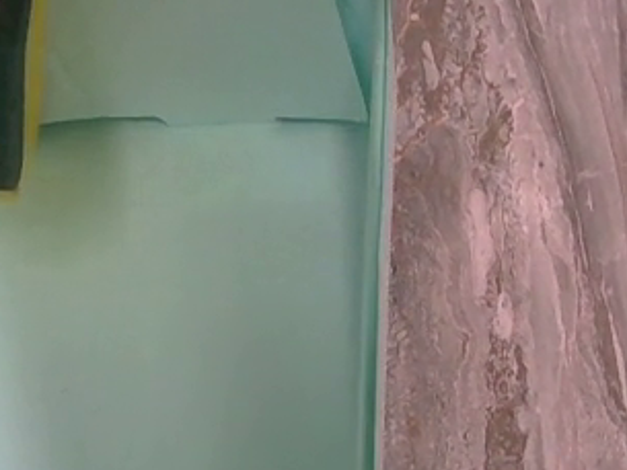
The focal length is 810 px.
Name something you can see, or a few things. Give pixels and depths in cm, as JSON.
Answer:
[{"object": "paper box", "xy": [101, 411], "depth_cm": 14.1}]

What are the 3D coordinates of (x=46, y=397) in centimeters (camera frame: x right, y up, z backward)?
(-4.7, -2.9, -14.1)

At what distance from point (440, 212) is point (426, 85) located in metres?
0.044

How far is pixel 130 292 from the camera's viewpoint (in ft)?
0.481

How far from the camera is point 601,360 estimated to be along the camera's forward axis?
1.119ft

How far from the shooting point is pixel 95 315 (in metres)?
0.145

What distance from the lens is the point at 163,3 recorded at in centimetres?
12.2

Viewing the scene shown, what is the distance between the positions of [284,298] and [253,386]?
1.7 cm

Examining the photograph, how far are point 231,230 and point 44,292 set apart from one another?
3.5 centimetres

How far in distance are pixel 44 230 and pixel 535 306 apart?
8.33 inches

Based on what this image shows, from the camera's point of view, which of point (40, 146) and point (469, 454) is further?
point (469, 454)

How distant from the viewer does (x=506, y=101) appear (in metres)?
0.312

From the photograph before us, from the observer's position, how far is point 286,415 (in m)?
0.139

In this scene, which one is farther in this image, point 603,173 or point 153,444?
point 603,173

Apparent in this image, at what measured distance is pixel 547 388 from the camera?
30.8cm

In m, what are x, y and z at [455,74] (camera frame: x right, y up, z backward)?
(0.051, 0.057, -0.291)

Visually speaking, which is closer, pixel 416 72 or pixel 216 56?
pixel 216 56

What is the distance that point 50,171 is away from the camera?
0.151 metres
